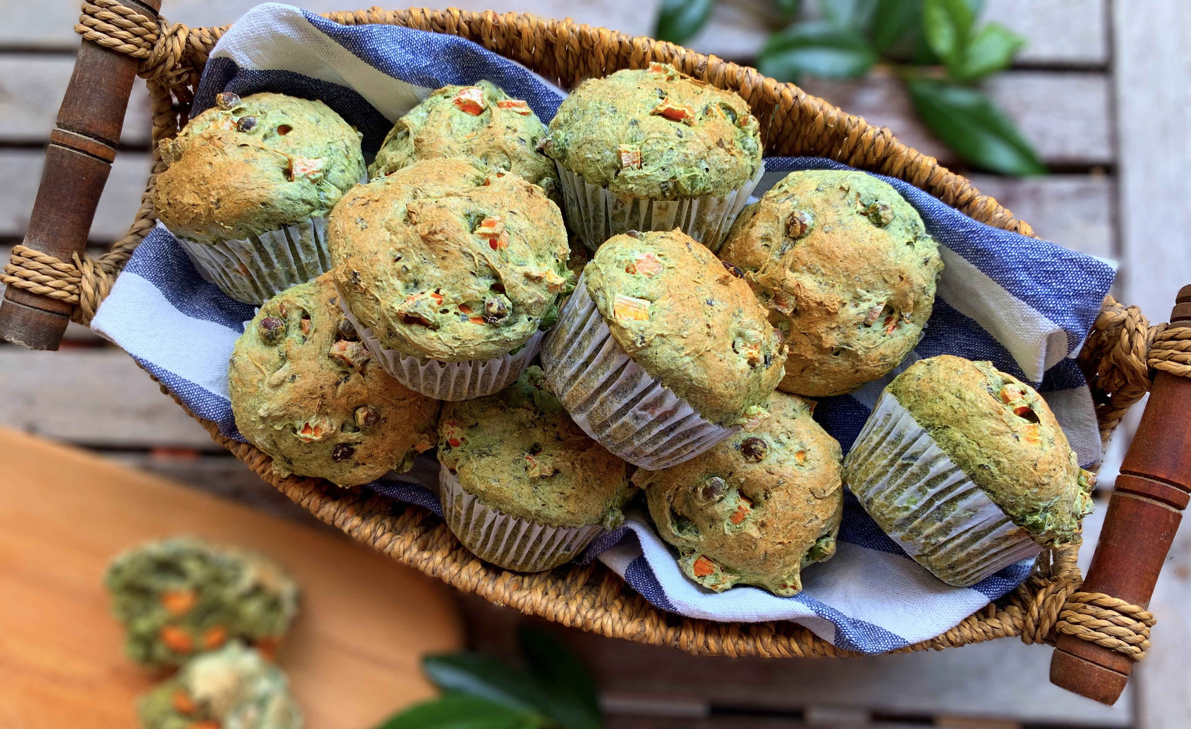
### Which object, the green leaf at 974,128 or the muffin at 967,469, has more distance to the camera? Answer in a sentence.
The green leaf is the farther one.

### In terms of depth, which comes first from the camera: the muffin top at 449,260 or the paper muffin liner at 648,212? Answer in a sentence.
It's the muffin top.

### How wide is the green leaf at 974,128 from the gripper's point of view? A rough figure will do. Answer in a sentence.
I'd put it at 0.03 metres.

